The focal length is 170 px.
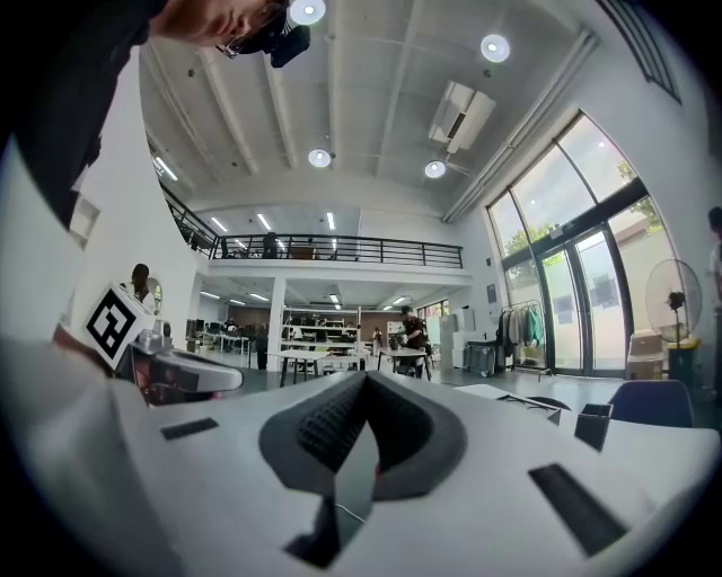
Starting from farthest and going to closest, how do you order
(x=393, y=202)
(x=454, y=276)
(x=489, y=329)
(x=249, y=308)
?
1. (x=249, y=308)
2. (x=393, y=202)
3. (x=454, y=276)
4. (x=489, y=329)

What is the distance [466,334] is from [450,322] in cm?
68.0

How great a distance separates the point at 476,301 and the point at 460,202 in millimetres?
3000

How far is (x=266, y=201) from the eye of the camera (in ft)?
15.53

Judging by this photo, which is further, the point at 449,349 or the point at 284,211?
the point at 284,211

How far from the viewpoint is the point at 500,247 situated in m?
3.83

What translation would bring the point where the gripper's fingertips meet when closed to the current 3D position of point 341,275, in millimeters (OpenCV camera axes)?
(-651, -335, 4030)

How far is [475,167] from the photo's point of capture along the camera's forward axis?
12.606ft

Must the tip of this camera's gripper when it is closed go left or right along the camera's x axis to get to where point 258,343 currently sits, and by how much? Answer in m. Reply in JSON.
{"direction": "left", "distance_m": 3.032}

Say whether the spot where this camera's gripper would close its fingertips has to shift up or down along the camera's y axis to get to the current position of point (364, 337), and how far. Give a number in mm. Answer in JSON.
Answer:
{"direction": "down", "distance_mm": 2278}

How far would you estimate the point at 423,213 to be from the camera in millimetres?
5324

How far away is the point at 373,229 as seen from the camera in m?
5.17

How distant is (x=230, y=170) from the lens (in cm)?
438.7

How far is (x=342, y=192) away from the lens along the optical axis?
16.894 ft

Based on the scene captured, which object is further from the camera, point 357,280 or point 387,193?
point 387,193

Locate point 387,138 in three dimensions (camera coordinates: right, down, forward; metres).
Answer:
(0.525, -4.062, 3.758)

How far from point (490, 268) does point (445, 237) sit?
6.357ft

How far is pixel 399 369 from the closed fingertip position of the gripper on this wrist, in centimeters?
288.4

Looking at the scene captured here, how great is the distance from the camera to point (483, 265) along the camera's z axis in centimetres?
416.1

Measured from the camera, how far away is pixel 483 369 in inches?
127.03

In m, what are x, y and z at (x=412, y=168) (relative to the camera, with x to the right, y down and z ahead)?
(1.406, -3.787, 4.713)

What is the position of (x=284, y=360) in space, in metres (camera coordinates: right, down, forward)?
(-1.181, 1.038, 2.172)

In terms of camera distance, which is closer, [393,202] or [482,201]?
[482,201]

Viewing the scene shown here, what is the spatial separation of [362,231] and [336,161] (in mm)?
2515

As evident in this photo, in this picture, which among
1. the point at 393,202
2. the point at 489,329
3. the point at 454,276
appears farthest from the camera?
the point at 393,202

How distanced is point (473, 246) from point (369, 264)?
3.19 metres

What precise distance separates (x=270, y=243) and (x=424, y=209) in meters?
5.10
